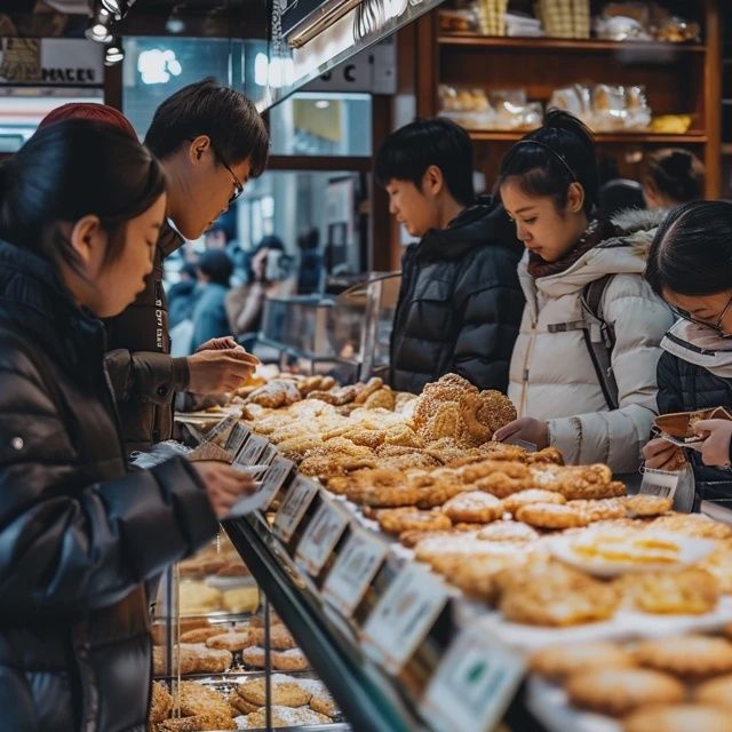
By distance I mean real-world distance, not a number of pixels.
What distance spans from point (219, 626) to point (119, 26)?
2580mm

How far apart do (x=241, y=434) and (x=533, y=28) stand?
384 cm

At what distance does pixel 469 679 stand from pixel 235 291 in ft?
24.5

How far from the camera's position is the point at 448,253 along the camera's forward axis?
3.84 meters

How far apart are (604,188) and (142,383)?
11.7 feet

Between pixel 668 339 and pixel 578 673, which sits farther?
pixel 668 339

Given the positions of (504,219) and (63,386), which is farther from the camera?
(504,219)

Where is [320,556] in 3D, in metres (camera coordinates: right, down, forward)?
(-0.07, 0.30, 1.92)

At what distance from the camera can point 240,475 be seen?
1.94m

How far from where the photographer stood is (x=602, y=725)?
118 centimetres

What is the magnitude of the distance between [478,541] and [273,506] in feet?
2.40

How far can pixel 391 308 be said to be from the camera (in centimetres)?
493

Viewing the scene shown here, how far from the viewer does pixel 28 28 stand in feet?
19.2

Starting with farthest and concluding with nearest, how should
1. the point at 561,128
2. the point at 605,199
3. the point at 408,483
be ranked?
the point at 605,199 > the point at 561,128 > the point at 408,483

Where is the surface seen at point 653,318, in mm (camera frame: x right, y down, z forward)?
(746, -123, 3119)

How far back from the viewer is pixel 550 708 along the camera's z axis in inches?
48.3

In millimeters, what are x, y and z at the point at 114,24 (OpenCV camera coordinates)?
(-924, -1256, 4426)

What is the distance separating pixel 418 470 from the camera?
7.72 ft

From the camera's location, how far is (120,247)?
188 cm

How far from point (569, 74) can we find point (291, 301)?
1.94 m

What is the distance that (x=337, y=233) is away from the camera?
7.69 metres

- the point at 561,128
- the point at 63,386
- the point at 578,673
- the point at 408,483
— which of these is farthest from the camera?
the point at 561,128

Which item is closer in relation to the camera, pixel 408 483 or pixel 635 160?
pixel 408 483
